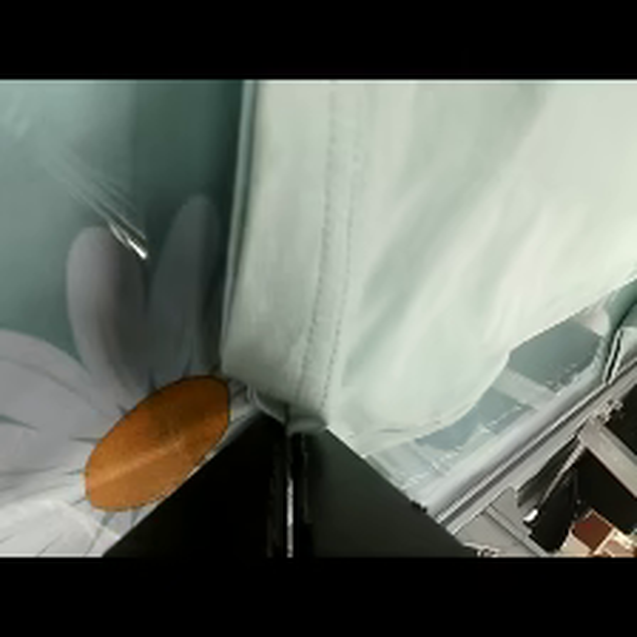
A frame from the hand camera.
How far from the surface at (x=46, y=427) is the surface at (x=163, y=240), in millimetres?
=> 38 millimetres
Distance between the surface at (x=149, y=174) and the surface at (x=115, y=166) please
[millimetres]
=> Around 6 millimetres.
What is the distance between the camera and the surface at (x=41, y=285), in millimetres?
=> I'd estimate 97 millimetres.
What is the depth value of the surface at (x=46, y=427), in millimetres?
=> That's 114 millimetres.
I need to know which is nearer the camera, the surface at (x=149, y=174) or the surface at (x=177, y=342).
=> The surface at (x=149, y=174) is nearer.
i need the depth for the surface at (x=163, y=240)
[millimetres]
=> It's about 108 millimetres away.
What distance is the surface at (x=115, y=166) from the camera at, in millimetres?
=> Roughly 94 millimetres.
